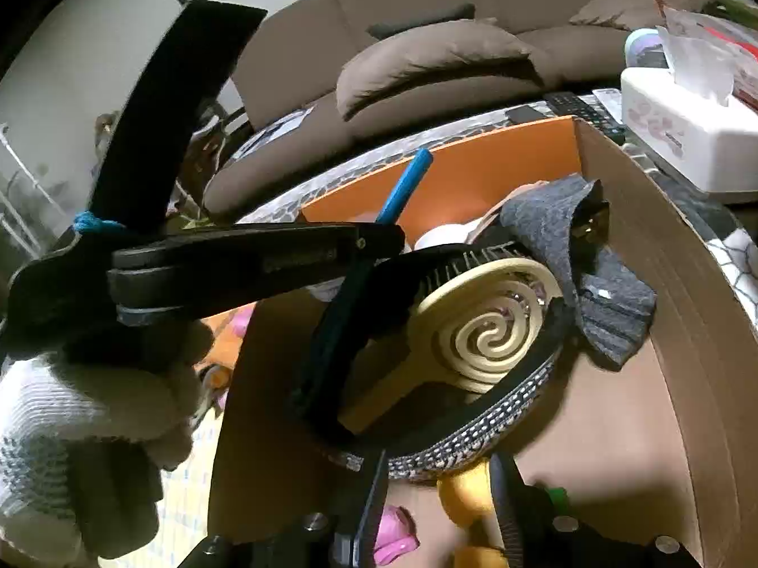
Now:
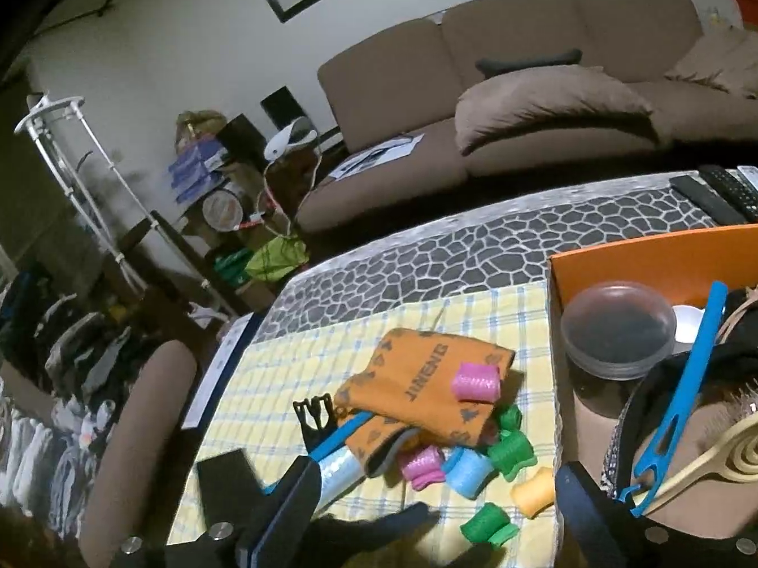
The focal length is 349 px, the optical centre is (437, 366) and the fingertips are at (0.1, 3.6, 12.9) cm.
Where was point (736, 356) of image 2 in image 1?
[446, 254]
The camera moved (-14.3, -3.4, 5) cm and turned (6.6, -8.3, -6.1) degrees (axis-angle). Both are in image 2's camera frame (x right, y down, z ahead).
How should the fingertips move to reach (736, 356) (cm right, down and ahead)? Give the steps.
Match in image 1: (446, 254)
Lens distortion: too large to triangulate
Estimated depth ≈ 15.5 cm
Right of the camera ≈ 18.3 cm
Down from the camera ≈ -0.6 cm
From the fingertips = (right, down, depth) - fingertips = (18.3, -0.6, 15.5) - (0.1, 3.6, 12.9) = (18.2, -4.2, 2.6) cm
Between the fingers? no
